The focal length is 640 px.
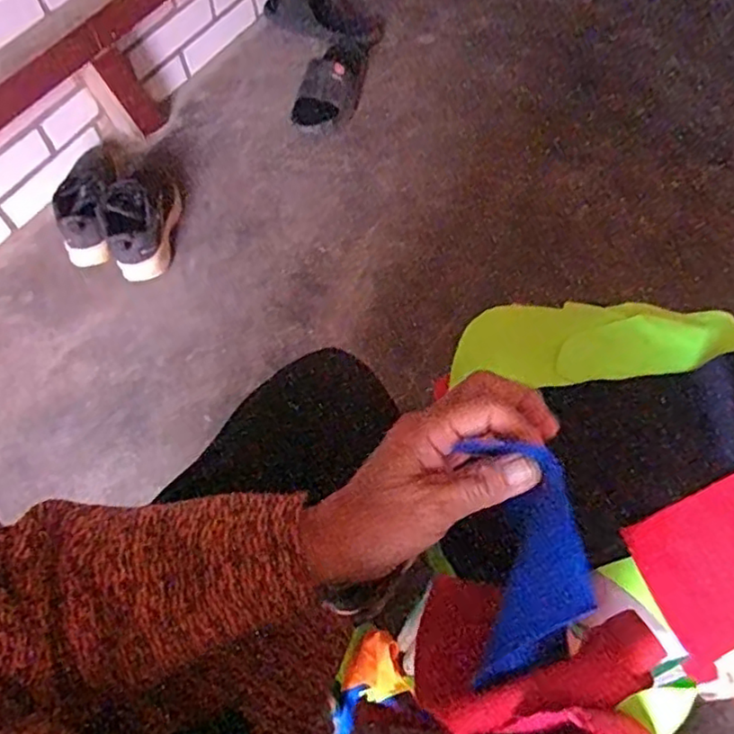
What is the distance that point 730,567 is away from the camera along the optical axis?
0.418 meters

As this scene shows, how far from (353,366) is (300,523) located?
0.743 ft

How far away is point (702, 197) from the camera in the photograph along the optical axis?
1166 millimetres

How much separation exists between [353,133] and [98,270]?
544 millimetres

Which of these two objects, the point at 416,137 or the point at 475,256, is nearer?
the point at 475,256

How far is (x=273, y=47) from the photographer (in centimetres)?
135.9

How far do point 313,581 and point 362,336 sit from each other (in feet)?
2.476

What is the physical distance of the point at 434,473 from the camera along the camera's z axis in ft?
0.991

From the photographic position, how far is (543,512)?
29.5 centimetres

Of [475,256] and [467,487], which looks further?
[475,256]

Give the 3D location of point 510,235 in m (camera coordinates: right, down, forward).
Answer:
(0.250, -0.230, 1.126)

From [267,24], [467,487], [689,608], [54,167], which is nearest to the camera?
[467,487]

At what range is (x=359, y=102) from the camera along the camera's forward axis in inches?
50.51

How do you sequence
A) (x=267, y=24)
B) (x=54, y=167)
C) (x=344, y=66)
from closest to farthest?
(x=54, y=167)
(x=344, y=66)
(x=267, y=24)

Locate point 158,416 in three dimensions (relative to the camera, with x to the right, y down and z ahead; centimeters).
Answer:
(-32.8, 7.8, 99.7)

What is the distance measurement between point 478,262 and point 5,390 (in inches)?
31.59

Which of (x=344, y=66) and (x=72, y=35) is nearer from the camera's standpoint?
(x=72, y=35)

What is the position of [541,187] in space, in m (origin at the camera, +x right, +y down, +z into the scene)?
(0.318, -0.328, 1.181)

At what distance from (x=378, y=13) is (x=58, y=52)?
0.694m

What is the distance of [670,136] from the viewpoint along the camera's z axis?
1.253m

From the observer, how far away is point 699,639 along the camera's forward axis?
407 mm

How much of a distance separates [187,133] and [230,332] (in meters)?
0.498

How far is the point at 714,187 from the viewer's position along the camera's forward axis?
1.176 metres
